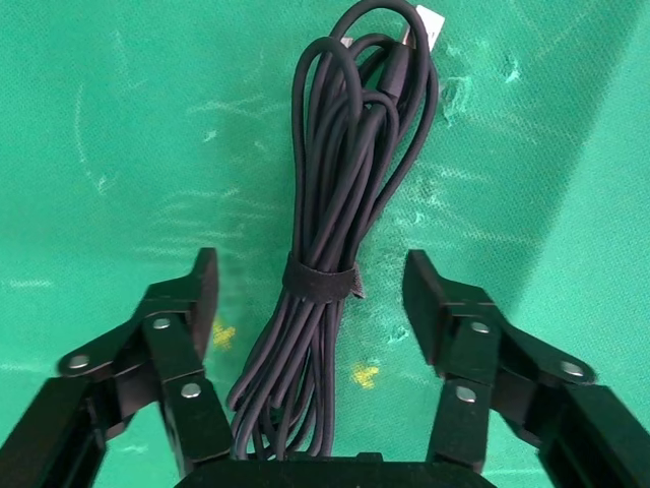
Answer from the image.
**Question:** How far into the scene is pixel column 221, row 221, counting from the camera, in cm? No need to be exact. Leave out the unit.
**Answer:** 20

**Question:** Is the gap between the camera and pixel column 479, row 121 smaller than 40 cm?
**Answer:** yes

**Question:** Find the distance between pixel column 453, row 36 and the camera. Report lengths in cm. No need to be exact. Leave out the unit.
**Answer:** 18

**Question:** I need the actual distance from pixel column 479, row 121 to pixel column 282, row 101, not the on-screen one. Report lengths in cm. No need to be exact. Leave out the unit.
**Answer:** 8

